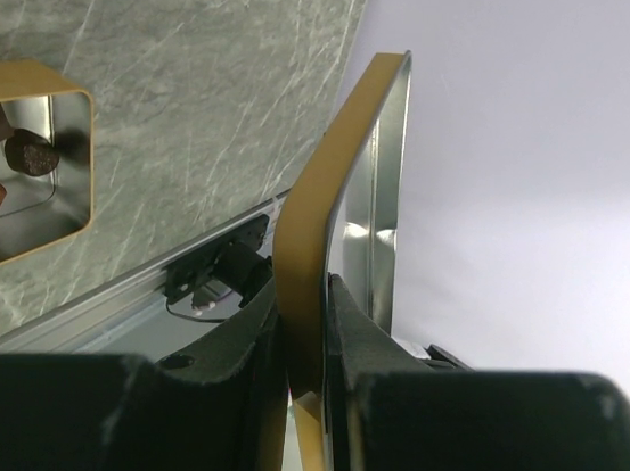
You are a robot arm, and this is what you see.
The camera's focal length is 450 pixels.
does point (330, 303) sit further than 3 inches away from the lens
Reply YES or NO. YES
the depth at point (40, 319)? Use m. 0.426 metres
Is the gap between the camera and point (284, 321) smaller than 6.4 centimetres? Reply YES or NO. NO
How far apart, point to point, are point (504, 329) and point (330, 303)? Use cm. 75.9 centimetres
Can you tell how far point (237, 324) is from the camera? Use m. 0.096 metres
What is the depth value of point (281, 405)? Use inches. 4.1 inches
